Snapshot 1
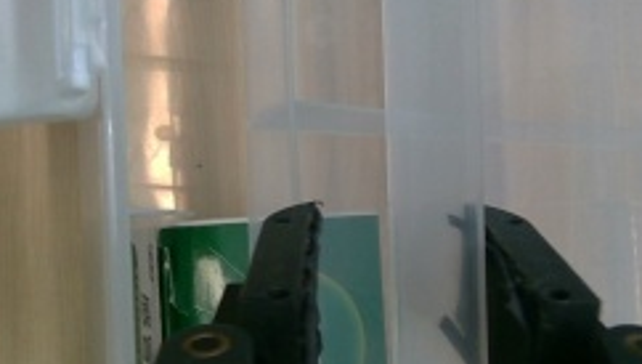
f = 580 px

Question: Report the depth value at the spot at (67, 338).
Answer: 21.8 cm

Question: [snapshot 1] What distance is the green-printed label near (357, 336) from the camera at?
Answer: 18.4 cm

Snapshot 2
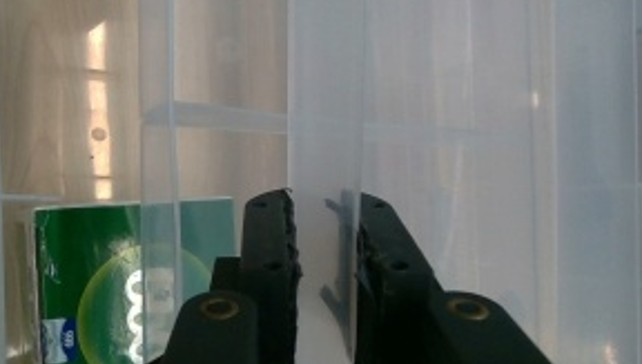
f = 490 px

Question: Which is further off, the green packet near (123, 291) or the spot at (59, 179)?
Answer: The spot at (59, 179)

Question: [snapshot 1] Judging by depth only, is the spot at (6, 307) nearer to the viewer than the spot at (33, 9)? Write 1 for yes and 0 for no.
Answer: 0

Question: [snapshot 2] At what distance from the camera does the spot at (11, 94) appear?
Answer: 21.6 cm

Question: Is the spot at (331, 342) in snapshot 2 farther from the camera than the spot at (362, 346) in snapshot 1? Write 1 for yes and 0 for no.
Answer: 0

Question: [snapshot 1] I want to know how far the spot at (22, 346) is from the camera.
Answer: 21.0 cm

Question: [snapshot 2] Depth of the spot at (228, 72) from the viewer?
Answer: 25.5 cm

